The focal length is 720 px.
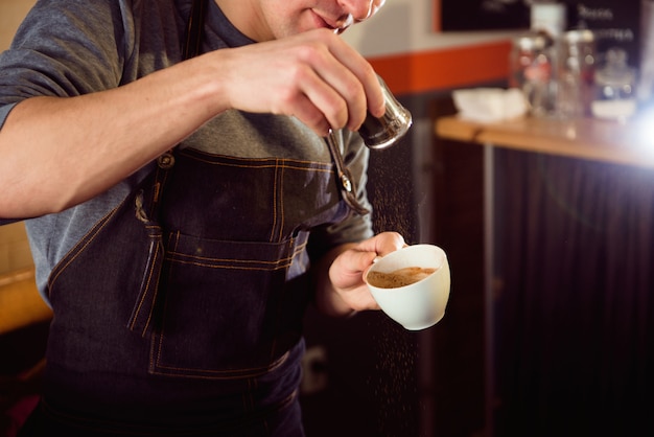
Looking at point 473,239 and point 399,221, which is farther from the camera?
point 473,239

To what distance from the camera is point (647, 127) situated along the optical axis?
2.62 meters

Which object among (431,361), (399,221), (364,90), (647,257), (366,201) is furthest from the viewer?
(431,361)

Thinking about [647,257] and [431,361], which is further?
[431,361]

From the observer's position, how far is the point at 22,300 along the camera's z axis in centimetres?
169

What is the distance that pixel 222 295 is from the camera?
4.08 ft

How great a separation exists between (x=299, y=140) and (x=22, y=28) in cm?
48

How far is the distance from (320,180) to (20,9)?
1171 mm

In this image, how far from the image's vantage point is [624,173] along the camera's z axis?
2.43 meters

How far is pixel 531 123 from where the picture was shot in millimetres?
2830

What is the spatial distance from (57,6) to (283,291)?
62cm

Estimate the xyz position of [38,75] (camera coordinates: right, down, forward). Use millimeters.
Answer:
(-379, -187, 938)

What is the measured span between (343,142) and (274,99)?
0.59m

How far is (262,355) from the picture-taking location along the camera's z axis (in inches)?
52.4

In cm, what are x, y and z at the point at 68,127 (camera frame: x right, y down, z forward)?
(-32, -11, 87)

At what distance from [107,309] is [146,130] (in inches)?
16.7

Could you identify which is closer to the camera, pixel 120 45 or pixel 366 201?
pixel 120 45

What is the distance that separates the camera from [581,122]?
9.21ft

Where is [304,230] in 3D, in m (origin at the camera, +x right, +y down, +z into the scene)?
(-0.04, 0.02, 1.33)

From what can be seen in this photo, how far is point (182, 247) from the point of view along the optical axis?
118cm

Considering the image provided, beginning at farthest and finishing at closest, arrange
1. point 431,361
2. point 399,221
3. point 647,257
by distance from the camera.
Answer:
point 431,361 > point 647,257 > point 399,221

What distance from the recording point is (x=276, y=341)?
1.36 meters

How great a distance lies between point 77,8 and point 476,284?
2.31 metres
